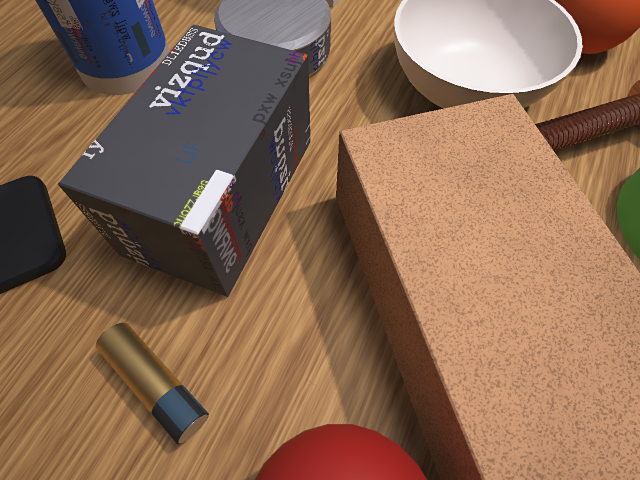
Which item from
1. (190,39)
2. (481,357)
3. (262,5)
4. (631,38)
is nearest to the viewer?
(481,357)

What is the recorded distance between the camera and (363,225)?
0.226 m

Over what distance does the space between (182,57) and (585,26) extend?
0.274 m

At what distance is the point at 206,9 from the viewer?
374 millimetres

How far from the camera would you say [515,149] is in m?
0.220

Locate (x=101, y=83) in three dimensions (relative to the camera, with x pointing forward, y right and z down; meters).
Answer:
(0.315, -0.157, -0.112)

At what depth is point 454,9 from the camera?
0.331 meters

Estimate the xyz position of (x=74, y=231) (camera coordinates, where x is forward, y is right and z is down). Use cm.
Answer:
(26.6, -14.9, -0.5)

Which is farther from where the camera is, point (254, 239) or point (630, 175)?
point (630, 175)

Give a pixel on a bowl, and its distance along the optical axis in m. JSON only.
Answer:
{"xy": [485, 48], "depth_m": 0.338}

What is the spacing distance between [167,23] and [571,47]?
306 millimetres

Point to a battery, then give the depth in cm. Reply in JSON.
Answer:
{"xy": [152, 382], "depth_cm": 20.5}

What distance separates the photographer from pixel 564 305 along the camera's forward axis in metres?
0.179

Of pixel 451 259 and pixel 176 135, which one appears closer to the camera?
pixel 451 259

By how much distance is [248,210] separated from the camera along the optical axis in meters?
0.231

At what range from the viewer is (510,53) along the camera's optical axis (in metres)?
0.330

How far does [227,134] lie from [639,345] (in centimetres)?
19.6

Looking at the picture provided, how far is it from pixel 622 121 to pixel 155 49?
31.9cm

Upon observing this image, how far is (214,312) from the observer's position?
0.791 feet
